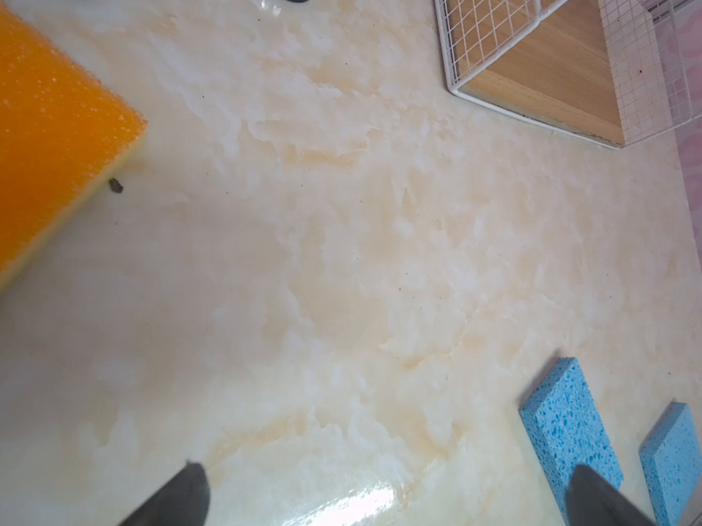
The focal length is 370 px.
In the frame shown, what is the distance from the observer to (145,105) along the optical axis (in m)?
0.189

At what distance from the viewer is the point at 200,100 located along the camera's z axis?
0.202m

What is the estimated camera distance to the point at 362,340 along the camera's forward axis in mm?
223

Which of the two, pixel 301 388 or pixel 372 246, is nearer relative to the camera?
pixel 301 388

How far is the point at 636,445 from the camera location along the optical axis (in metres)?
0.362

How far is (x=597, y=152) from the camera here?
42.0 centimetres

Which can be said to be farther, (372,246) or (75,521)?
(372,246)

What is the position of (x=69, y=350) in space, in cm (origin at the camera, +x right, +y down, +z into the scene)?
(-11.1, 3.3, 15.9)

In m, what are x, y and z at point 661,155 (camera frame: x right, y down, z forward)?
(0.477, -0.154, 0.532)

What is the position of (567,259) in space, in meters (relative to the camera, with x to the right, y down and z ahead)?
(0.215, -0.003, 0.351)

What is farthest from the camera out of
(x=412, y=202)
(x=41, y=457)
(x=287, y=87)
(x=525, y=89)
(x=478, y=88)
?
(x=525, y=89)

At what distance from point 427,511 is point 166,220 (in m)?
0.215

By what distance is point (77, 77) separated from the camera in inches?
6.39

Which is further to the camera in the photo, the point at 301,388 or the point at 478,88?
the point at 478,88

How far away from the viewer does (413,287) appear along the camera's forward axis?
0.817ft

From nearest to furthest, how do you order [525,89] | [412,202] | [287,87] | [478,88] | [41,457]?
[41,457] → [287,87] → [412,202] → [478,88] → [525,89]

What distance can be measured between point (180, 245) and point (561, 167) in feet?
1.202

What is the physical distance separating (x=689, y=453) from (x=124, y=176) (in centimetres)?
59.2

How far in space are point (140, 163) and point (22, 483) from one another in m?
0.126

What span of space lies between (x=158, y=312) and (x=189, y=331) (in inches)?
0.60

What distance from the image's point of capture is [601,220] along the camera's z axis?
40.0 centimetres

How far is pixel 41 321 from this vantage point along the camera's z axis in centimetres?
15.6

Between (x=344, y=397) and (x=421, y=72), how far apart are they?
231mm
